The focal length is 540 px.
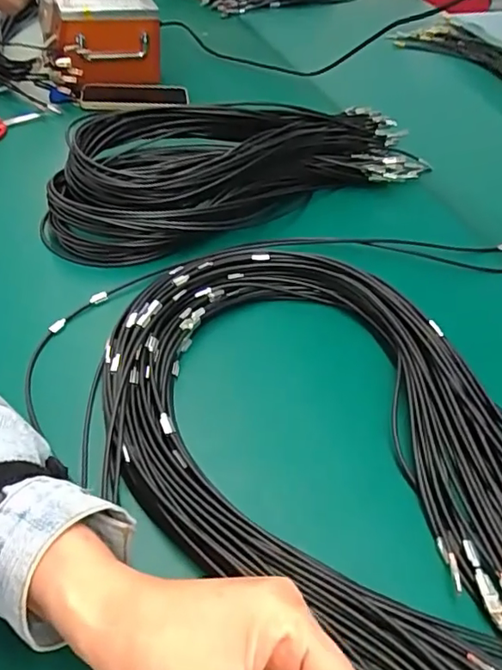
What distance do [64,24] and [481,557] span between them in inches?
35.64

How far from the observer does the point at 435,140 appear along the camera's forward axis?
1.114m

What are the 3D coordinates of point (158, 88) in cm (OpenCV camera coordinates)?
(-15.5, -41.3, 88.0)

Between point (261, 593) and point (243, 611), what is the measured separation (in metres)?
0.010

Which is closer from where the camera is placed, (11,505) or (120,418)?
(11,505)

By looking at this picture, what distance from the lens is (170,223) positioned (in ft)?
1.826

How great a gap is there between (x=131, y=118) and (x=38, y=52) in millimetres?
306

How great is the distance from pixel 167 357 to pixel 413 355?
20.8 cm

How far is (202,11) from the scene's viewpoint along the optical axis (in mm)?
1294

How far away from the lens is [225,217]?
1.902 feet

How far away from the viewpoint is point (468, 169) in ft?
3.691

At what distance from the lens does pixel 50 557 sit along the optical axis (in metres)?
0.237

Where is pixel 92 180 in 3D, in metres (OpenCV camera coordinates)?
(-0.172, -0.168, 0.573)

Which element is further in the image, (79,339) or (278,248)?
(278,248)

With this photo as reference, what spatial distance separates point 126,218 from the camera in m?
0.554

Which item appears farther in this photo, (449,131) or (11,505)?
(449,131)

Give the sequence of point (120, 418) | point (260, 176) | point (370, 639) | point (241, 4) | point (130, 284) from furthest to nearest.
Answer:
point (241, 4)
point (260, 176)
point (130, 284)
point (120, 418)
point (370, 639)

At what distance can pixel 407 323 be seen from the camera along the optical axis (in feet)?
1.534

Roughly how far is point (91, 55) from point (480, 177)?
0.799m

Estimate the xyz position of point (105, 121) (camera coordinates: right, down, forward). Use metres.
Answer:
(-0.176, -0.258, 0.634)

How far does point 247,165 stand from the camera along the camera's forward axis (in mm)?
620

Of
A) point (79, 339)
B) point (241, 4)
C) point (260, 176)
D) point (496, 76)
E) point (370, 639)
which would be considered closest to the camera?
point (370, 639)

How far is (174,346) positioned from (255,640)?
28.0 centimetres
